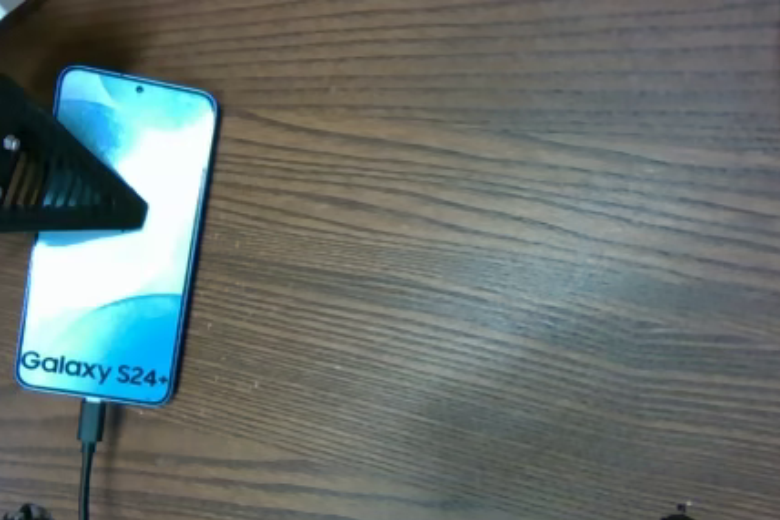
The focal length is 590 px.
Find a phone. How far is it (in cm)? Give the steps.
Pixel: (108, 289)
Edge pixels: (92, 397), (141, 79)
Apparent size = sqrt((141 - 92)^2 + (397 - 79)^2) = 322 px
True size ≈ 15.7 cm
Depth = focal length * true size / apparent size = 590 * 15.7 / 322 = 28.8 cm
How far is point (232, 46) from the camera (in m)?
0.296
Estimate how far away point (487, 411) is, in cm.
26.1
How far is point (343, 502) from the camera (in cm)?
27.8
